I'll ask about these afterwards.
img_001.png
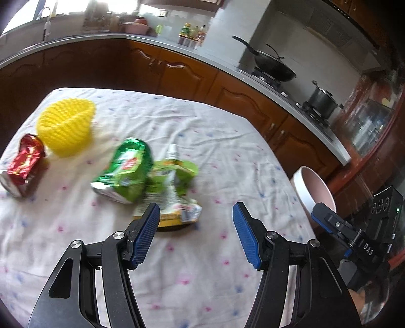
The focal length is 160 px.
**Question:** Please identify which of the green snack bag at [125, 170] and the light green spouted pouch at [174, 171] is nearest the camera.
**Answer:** the green snack bag

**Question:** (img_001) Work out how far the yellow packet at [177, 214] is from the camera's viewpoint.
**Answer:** 16.0 cm

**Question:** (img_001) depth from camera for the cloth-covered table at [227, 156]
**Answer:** 32.8 cm

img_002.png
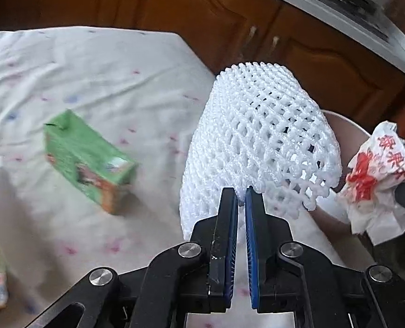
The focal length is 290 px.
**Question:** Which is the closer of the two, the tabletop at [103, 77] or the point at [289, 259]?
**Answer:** the point at [289, 259]

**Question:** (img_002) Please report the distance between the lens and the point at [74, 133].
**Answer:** 22.0 cm

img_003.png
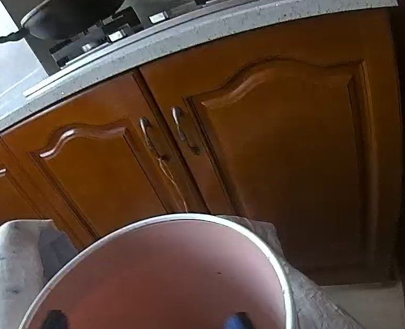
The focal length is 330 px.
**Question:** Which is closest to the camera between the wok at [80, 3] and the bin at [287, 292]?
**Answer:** the bin

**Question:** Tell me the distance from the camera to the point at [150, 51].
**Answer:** 52.8 cm

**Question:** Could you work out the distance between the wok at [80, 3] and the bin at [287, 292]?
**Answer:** 81.2 cm

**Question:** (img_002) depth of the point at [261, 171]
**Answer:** 13.5 cm

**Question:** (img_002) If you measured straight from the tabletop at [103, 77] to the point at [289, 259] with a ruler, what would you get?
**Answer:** 32.8 cm

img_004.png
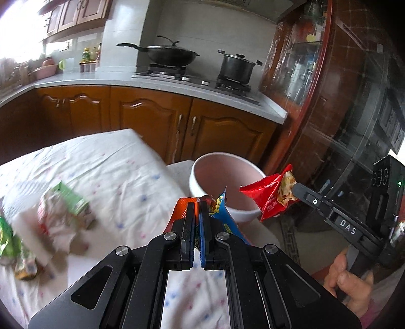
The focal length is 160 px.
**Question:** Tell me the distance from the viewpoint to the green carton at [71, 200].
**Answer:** 18.5 cm

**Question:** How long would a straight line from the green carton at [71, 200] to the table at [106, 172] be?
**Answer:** 12.6 cm

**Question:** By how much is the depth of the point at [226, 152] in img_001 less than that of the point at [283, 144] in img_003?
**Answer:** 26.5 cm

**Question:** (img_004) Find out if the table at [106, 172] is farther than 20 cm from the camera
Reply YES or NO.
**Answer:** YES

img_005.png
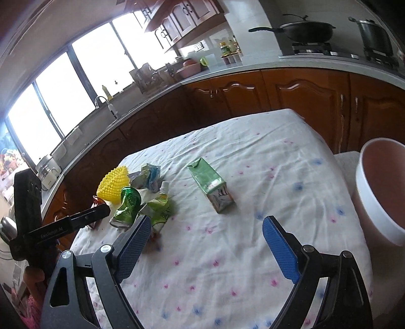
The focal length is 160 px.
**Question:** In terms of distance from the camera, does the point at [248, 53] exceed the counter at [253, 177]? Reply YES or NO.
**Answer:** YES

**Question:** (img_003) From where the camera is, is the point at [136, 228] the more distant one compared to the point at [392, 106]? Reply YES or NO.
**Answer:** NO

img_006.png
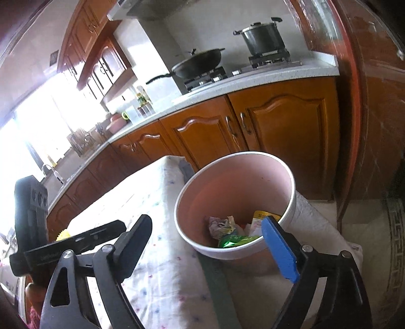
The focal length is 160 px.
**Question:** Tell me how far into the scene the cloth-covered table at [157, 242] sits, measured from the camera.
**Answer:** 24.5 cm

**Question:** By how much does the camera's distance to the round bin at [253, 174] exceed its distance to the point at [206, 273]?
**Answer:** 9.6 cm

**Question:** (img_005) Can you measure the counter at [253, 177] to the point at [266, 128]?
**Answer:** 15.0 cm

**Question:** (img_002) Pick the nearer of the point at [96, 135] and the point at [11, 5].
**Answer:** the point at [96, 135]

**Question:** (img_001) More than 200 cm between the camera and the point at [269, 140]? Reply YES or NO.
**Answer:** NO

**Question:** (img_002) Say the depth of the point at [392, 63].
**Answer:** 62.5 cm

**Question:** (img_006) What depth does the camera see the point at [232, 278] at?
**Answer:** 30.7 cm

